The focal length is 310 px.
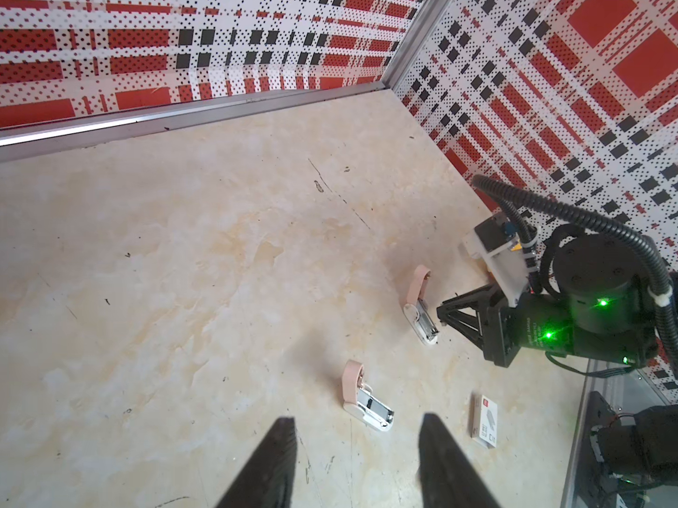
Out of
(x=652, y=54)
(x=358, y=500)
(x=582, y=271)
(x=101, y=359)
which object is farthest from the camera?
(x=652, y=54)

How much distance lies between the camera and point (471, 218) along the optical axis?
65.6 centimetres

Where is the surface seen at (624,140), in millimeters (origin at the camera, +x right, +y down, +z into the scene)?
(532, -198, 555)

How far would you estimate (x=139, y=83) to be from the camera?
429 mm

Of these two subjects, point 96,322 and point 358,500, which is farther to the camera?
point 358,500

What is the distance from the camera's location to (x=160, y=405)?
290 mm

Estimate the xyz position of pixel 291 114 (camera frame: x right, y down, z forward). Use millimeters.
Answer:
(-78, -222, 546)

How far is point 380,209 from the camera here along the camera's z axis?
0.538 m

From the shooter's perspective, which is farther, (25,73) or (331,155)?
(331,155)

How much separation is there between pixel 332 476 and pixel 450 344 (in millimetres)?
244

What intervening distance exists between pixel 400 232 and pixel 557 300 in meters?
0.266

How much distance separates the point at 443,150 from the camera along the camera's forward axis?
2.593ft

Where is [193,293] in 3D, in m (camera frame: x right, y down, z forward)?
(-0.153, 0.039, 0.345)

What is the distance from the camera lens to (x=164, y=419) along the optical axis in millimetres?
286

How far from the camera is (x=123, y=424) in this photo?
0.274 meters

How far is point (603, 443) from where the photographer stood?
0.472 meters

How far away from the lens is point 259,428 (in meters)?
0.314

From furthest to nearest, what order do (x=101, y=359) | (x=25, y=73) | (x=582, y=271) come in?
(x=25, y=73) → (x=101, y=359) → (x=582, y=271)

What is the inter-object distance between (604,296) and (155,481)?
380 millimetres

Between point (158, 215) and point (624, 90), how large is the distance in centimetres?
76.3

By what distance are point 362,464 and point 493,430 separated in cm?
19.7

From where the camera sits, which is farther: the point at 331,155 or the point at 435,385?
the point at 331,155

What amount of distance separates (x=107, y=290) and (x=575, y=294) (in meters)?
0.413
